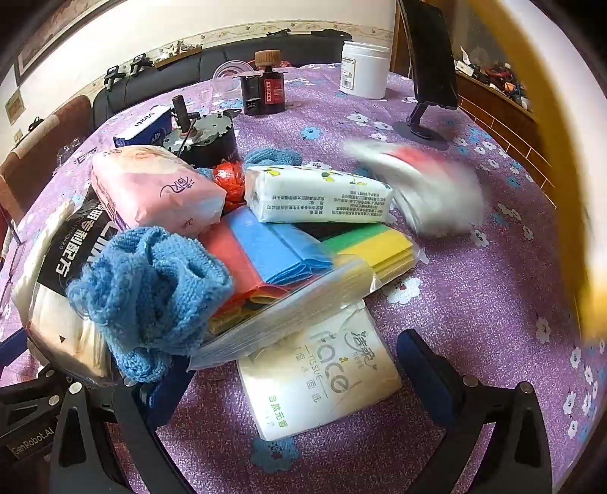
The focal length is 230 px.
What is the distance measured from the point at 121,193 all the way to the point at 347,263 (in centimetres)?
10.6

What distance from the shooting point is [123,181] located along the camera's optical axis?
0.082 metres

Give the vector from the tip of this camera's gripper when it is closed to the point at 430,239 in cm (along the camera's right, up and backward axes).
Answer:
(9.2, 5.3, -1.7)

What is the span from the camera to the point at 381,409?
0.092 meters

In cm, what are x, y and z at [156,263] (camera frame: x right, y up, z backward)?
(-4.3, 0.0, -6.1)

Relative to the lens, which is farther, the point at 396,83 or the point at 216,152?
the point at 396,83

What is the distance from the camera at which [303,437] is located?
8.8 cm

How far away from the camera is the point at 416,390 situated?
0.079m

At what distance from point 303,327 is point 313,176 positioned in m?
0.065

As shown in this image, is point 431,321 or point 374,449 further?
point 431,321

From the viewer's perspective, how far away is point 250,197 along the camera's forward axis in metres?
0.107

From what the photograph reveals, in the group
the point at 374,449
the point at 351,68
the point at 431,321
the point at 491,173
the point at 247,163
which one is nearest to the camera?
the point at 374,449

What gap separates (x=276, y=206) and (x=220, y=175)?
51mm

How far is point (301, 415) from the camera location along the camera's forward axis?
0.079 meters

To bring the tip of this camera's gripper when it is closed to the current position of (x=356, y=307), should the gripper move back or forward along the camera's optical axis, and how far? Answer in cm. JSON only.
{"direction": "back", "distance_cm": 3.1}

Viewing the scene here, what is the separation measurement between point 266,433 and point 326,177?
11.5 cm

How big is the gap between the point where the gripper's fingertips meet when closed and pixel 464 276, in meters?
0.115

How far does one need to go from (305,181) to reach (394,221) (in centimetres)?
8.7

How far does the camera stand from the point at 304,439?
0.087 m

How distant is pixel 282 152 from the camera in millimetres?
151

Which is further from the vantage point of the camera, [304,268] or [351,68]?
[351,68]

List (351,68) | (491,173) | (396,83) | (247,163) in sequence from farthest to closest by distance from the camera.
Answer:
(396,83) → (351,68) → (491,173) → (247,163)

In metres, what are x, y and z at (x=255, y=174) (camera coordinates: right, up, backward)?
(-0.019, 0.039, -0.098)

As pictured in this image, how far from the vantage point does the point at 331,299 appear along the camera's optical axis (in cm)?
9.1

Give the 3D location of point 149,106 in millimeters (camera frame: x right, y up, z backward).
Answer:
(-383, 399, -402)

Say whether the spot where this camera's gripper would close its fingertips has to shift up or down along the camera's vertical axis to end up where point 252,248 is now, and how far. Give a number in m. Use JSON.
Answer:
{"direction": "up", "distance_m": 0.042}

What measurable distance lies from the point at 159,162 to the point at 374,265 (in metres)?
0.119
